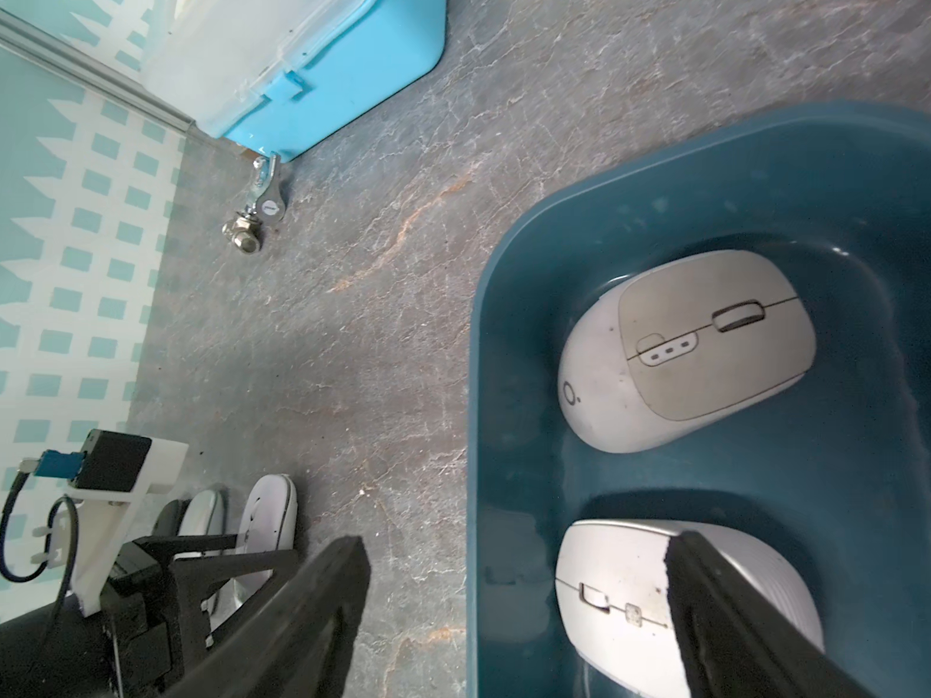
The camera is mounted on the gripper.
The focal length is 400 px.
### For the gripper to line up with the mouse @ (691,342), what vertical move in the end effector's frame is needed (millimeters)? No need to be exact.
21mm up

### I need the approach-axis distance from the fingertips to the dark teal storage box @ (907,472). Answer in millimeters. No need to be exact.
41mm

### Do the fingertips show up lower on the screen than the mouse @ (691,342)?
yes

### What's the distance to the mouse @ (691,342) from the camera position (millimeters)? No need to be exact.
148mm

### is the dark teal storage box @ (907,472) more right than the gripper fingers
yes

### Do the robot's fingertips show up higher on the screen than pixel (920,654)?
yes

